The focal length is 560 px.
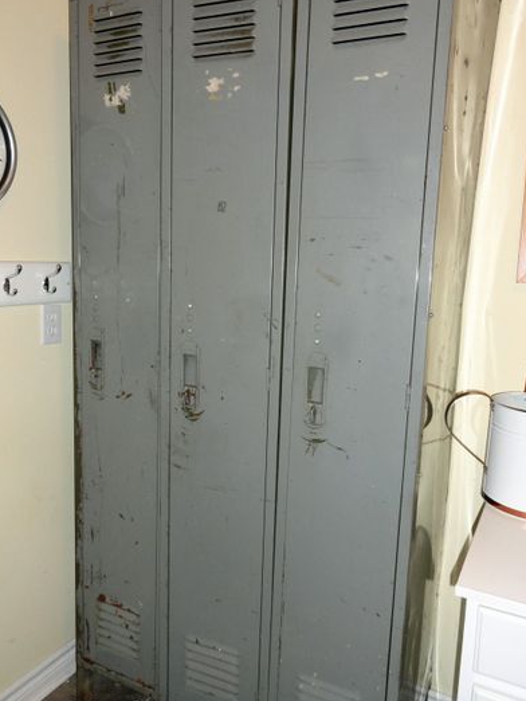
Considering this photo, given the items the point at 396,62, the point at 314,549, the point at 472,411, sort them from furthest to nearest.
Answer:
the point at 472,411
the point at 314,549
the point at 396,62

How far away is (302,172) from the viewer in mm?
1415

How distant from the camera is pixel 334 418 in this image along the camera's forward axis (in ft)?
4.78

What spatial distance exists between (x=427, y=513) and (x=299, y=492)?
0.38 meters

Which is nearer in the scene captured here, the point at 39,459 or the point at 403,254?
the point at 403,254

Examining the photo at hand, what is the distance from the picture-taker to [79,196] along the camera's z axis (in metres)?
1.72

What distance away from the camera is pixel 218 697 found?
1.69 m

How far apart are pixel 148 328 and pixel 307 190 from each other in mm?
627

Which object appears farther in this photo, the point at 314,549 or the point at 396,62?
the point at 314,549

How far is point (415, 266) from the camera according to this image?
4.34 ft

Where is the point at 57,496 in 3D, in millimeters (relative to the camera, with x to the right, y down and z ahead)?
(-746, 527, 2025)

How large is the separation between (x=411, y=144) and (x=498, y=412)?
0.74m

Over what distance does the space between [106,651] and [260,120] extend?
174cm

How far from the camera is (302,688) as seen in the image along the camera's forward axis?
1571 mm

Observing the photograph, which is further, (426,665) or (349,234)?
(426,665)

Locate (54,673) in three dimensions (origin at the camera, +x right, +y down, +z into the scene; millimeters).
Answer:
(-767, 1186, 2064)

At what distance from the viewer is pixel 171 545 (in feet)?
5.60

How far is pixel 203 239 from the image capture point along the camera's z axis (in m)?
1.54

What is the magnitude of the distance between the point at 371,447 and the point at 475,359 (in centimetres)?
59

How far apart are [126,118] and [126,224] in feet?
1.01

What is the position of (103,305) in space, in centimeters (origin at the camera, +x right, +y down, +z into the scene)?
(-50, -14, 173)

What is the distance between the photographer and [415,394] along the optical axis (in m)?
1.36

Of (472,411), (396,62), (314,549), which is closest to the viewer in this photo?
(396,62)
